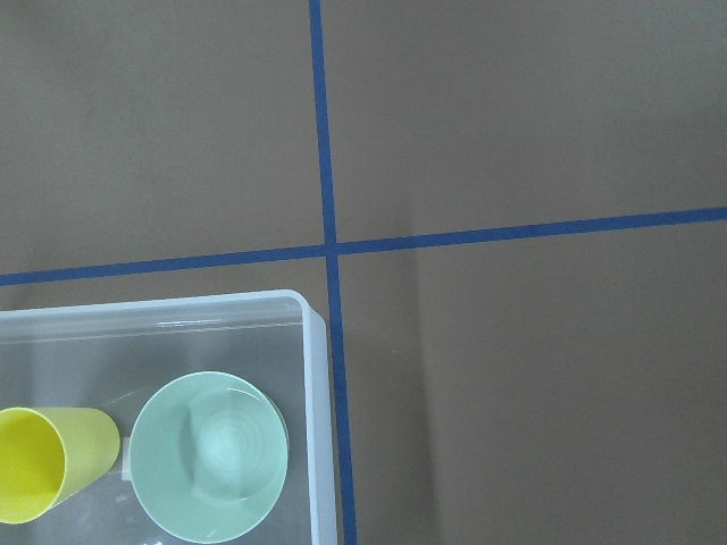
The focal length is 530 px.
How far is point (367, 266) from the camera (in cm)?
43.3
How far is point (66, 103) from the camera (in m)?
0.486
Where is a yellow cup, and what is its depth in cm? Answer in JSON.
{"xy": [41, 471], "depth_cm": 41.4}
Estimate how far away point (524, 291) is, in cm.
41.4
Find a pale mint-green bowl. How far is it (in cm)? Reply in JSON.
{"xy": [208, 447], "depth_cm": 43.0}
